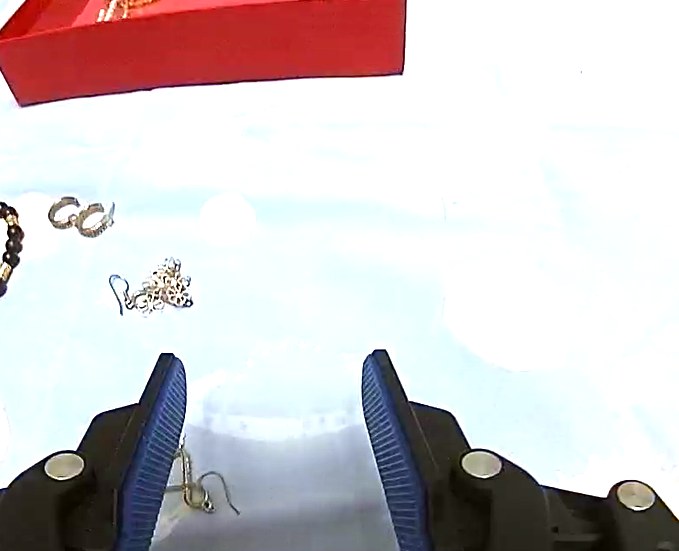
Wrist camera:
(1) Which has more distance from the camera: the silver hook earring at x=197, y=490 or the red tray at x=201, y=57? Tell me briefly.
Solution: The red tray sits farther back.
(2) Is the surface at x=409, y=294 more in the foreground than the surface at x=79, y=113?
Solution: Yes.
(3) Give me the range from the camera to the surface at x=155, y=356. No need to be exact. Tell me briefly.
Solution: The camera is 186 millimeters from the surface at x=155, y=356.
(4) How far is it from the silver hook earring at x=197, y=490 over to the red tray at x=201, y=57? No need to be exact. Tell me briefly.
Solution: It's about 214 millimeters.
